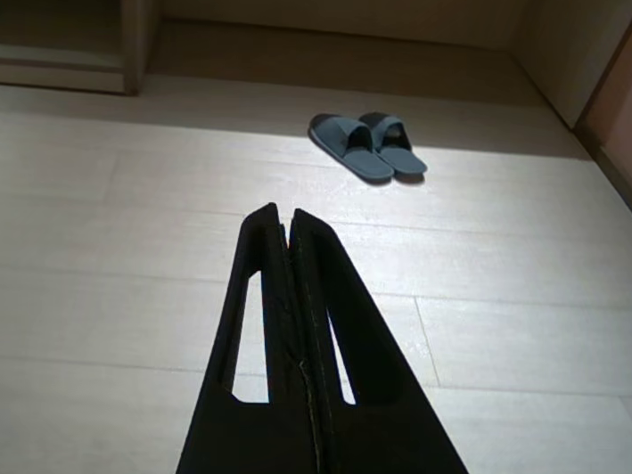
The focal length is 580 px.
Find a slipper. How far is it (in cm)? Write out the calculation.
Pixel: (340, 134)
Edges: (341, 161), (367, 127)
Size in pixels = √((367 - 341)² + (161 - 127)²) = 43 px
Actual size ≈ 10.1 cm
Distance from the camera = focal length × actual size / size in pixels = 580 × 10.1 / 43 = 136.2 cm
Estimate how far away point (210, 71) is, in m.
1.634
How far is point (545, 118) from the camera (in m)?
1.612
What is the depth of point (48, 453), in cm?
76.1
